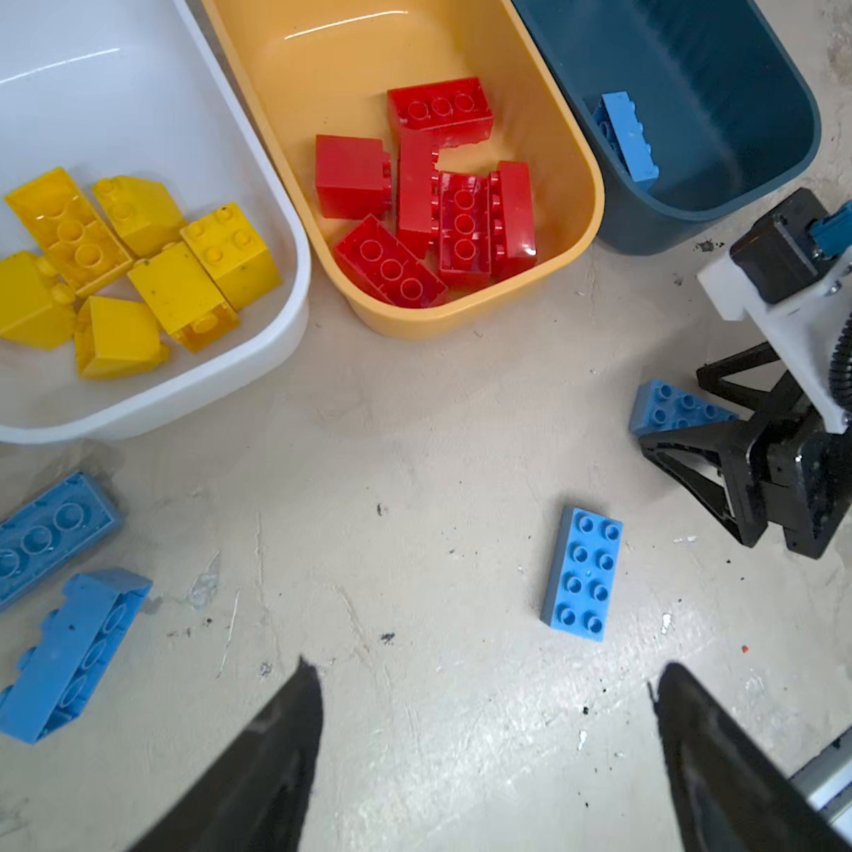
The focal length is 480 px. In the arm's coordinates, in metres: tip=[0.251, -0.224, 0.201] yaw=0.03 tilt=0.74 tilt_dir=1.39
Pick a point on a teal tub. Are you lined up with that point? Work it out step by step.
Teal tub: at (719, 73)
Where the gripper would land, going straight down: (434, 594)
Offset right in the image ≈ 0.208 m
Offset up in the image ≈ 0.356 m
Image right, in the arm's axes = (cos(yaw), sin(yaw)) = (cos(0.03), sin(0.03)) = (1.000, 0.030)
Image up, in the arm's axes = (-sin(yaw), cos(yaw)) = (-0.030, 1.000)
Move = offset right × image right + offset up × image up = 0.208 × (1.000, 0.030) + 0.356 × (-0.030, 1.000) = (0.197, 0.362) m
Target = tip + move = (0.251, -0.224) + (0.197, 0.362) = (0.448, 0.138) m
Distance to move = √(0.197² + 0.362²) = 0.412 m
Lined up (within 0.02 m)? 0.412 ≥ 0.02, so no
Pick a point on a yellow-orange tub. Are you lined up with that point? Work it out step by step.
Yellow-orange tub: at (351, 66)
Where the gripper would land, going straight down: (434, 594)
Offset right in the image ≈ -0.065 m
Offset up in the image ≈ 0.313 m
Image right, in the arm's axes = (cos(yaw), sin(yaw)) = (cos(0.03), sin(0.03)) = (1.000, 0.030)
Image up, in the arm's axes = (-sin(yaw), cos(yaw)) = (-0.030, 1.000)
Move = offset right × image right + offset up × image up = -0.065 × (1.000, 0.030) + 0.313 × (-0.030, 1.000) = (-0.074, 0.311) m
Target = tip + move = (0.251, -0.224) + (-0.074, 0.311) = (0.177, 0.087) m
Distance to move = √((-0.074)² + 0.311²) = 0.320 m
Lined up (within 0.02 m)? 0.320 ≥ 0.02, so no
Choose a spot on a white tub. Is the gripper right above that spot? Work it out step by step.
White tub: at (55, 89)
Where the gripper would land, going straight down: (434, 594)
Offset right in the image ≈ -0.231 m
Offset up in the image ≈ 0.270 m
Image right, in the arm's axes = (cos(yaw), sin(yaw)) = (cos(0.03), sin(0.03)) = (1.000, 0.030)
Image up, in the arm's axes = (-sin(yaw), cos(yaw)) = (-0.030, 1.000)
Move = offset right × image right + offset up × image up = -0.231 × (1.000, 0.030) + 0.270 × (-0.030, 1.000) = (-0.239, 0.263) m
Target = tip + move = (0.251, -0.224) + (-0.239, 0.263) = (0.012, 0.039) m
Distance to move = √((-0.239)² + 0.263²) = 0.355 m
Lined up (within 0.02 m)? 0.355 ≥ 0.02, so no
